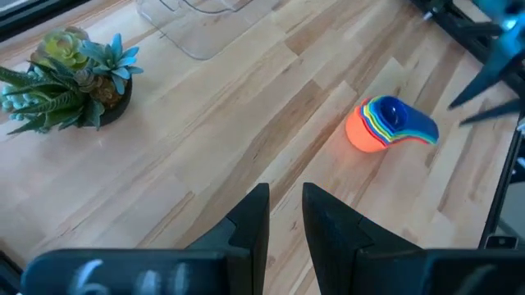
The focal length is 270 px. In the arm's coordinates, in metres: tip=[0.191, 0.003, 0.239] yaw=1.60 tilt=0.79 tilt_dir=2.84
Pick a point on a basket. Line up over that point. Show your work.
Basket: at (193, 25)
Spot straight below the gripper: (211, 237)
Gap right in the picture ≈ -0.054 m
Gap up in the picture ≈ 0.328 m
Picture right, in the arm's axes = (cos(yaw), sin(yaw)) = (cos(1.60), sin(1.60)) = (-0.029, 1.000)
Picture up, in the arm's axes = (-sin(yaw), cos(yaw)) = (-1.000, -0.029)
Move = gap right · picture right + gap up · picture up = -0.054 · (-0.029, 1.000) + 0.328 · (-1.000, -0.029) = (-0.326, -0.064) m
Target = tip + move = (0.191, 0.003) + (-0.326, -0.064) = (-0.135, -0.061) m
Distance to move = √((-0.326)² + (-0.064)²) = 0.332 m
Lined up before moving (within 0.02 m)? 0.332 ≥ 0.02, so no
